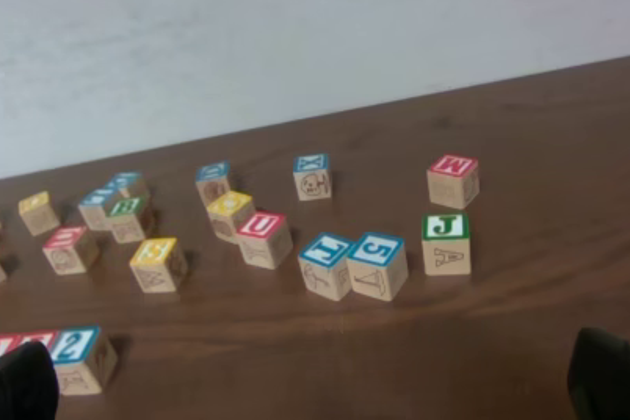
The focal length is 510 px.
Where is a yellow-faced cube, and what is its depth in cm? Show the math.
Pixel: (157, 260)
Endpoints: (130, 265), (187, 265)
Size in the image = 187 - 130 = 57 px
Actual size ≈ 4.3 cm
Depth = focal length × actual size / size in the image = 510 × 4.3 / 57 = 38.5 cm
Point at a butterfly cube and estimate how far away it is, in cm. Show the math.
Pixel: (325, 254)
Endpoints: (324, 295), (326, 234)
Size in the image = √((326 - 324)² + (295 - 234)²) = 61 px
Actual size ≈ 4.2 cm
Depth = focal length × actual size / size in the image = 510 × 4.2 / 61 = 35.1 cm
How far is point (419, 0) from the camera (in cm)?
54.9
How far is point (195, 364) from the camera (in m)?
0.326
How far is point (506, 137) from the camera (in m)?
0.479
